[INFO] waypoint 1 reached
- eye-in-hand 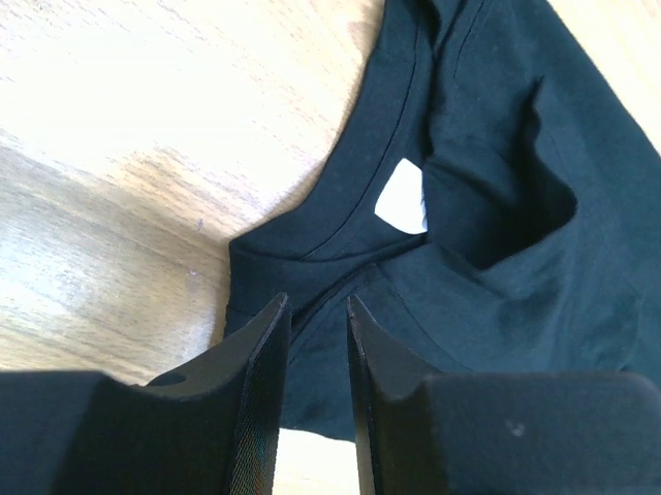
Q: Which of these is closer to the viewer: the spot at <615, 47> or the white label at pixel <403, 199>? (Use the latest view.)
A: the white label at pixel <403, 199>
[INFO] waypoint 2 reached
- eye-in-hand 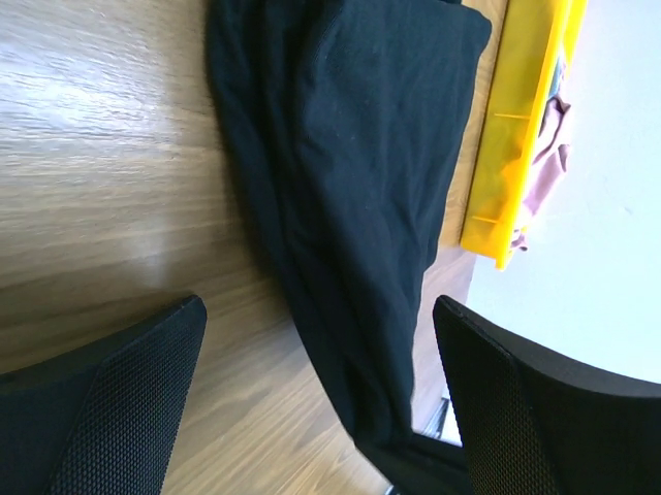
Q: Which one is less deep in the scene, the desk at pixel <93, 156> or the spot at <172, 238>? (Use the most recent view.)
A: the desk at pixel <93, 156>
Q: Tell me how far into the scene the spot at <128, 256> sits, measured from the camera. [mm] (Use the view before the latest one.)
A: around 154 millimetres
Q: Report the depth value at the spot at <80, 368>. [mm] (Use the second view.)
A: around 81 millimetres
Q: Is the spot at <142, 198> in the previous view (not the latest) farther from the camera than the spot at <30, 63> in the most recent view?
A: yes
